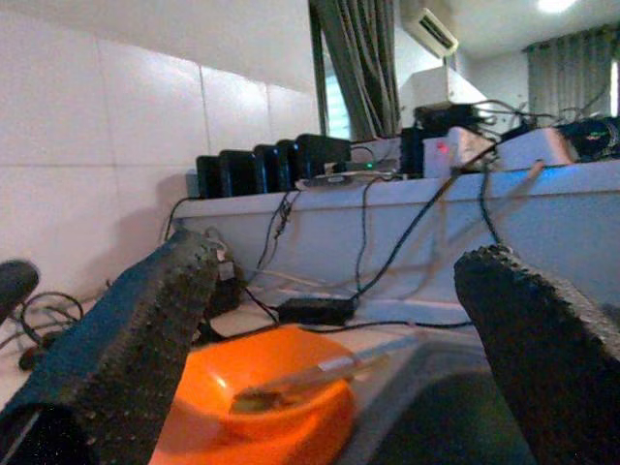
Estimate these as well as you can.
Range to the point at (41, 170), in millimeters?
~720 millimeters
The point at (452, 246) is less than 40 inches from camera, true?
Yes
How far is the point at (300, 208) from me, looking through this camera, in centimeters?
~70.8 centimeters
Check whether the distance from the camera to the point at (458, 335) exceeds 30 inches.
No
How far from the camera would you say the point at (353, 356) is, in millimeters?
~388 millimeters
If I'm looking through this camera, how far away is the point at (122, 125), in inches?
~33.1 inches
